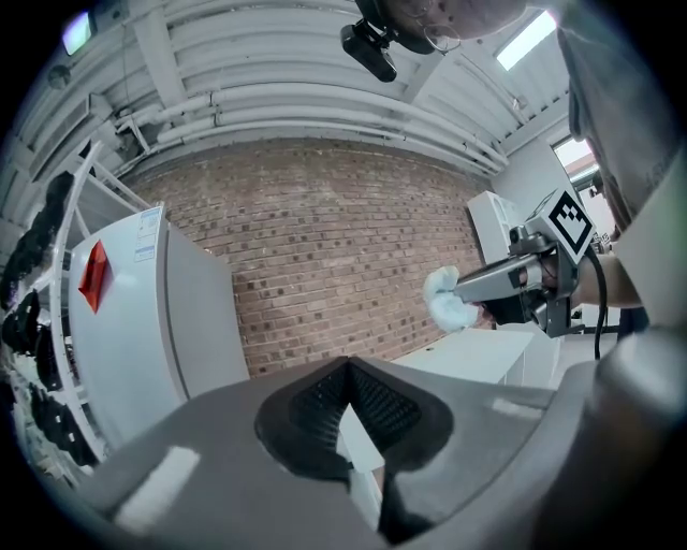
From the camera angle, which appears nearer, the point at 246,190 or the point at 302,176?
the point at 246,190

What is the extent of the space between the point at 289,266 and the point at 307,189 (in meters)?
0.547

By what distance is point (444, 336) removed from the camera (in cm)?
111.3

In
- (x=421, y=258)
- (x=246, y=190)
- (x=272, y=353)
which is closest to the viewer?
(x=272, y=353)

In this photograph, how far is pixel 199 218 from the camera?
789 mm

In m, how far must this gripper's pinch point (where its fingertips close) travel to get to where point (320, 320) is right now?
0.831

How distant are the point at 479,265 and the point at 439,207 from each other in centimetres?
71.8

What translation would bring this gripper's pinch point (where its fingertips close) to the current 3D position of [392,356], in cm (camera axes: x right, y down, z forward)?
(30.7, 47.0, 87.0)

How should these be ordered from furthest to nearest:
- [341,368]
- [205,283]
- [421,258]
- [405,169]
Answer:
[405,169]
[421,258]
[205,283]
[341,368]

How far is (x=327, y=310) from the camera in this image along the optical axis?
923 millimetres

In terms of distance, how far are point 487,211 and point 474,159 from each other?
988mm

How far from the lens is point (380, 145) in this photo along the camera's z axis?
126.4cm

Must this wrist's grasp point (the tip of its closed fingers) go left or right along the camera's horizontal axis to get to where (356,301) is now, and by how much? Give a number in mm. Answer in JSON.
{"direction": "right", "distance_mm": 69}

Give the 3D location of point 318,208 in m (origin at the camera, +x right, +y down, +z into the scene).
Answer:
(-0.170, -0.442, 1.002)

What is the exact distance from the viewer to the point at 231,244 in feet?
2.725

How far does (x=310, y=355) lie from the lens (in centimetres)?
85.7

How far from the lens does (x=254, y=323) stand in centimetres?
80.6

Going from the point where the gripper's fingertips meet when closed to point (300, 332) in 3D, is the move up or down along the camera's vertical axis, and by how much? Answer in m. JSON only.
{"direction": "down", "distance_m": 0.260}

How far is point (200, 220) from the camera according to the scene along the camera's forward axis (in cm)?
79.0

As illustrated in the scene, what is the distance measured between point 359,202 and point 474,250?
1281 millimetres

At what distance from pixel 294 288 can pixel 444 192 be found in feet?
5.467

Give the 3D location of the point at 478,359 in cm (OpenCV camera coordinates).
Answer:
(73.2, 45.3, 68.0)

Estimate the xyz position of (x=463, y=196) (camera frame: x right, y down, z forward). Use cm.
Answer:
(134.1, -91.2, 147.8)

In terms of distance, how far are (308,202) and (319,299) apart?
0.627m

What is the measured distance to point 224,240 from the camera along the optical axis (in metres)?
0.823

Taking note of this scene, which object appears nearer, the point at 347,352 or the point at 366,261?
the point at 347,352

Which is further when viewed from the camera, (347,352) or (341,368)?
(347,352)
